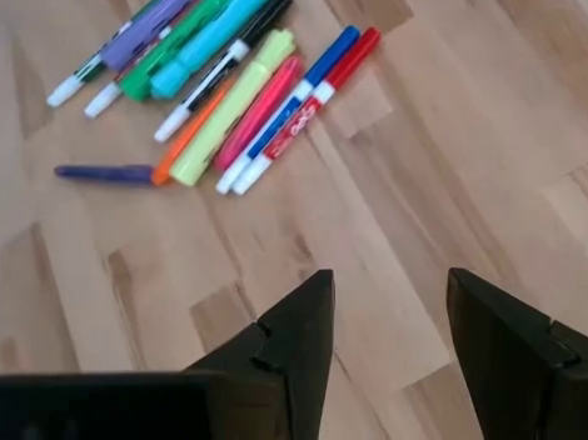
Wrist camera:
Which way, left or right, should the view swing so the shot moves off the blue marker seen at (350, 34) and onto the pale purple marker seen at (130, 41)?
left
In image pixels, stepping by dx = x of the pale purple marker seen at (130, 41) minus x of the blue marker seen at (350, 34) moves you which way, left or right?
left
